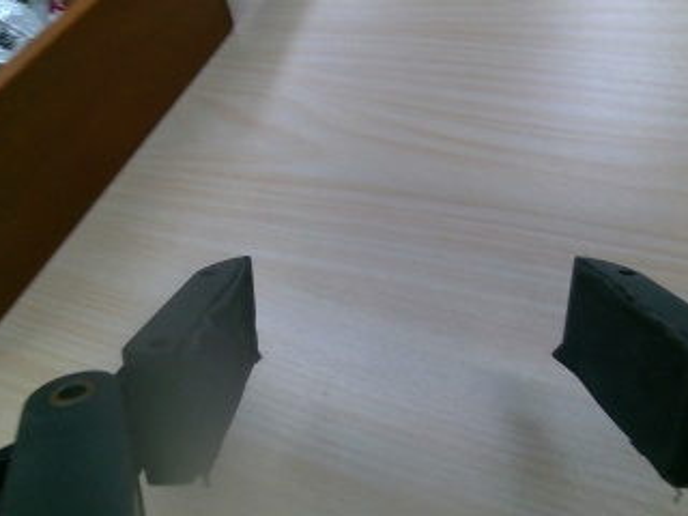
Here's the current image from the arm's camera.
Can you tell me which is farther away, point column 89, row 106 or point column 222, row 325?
point column 89, row 106
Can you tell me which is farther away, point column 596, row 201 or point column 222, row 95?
point column 222, row 95
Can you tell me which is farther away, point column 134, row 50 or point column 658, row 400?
point column 134, row 50
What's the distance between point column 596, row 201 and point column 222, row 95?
159 millimetres
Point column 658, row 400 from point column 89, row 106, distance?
187 millimetres
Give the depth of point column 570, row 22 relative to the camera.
208 millimetres
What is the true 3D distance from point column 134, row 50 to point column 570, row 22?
188 millimetres
